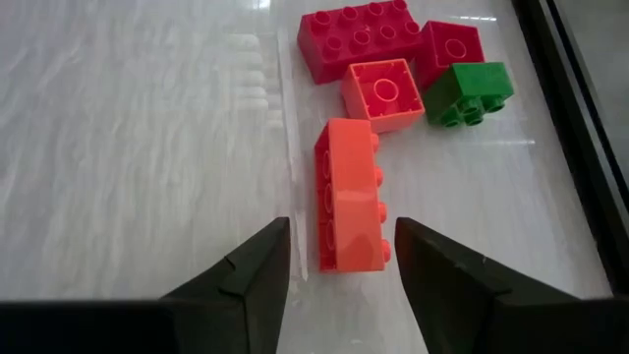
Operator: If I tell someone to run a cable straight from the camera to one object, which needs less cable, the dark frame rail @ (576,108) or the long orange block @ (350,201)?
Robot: the long orange block
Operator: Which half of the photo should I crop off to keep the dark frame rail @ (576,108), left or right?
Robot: left
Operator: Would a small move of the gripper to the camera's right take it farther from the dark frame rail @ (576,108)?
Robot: no
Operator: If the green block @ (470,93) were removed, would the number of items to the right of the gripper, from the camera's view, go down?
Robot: yes
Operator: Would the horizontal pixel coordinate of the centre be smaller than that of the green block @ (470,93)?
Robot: yes
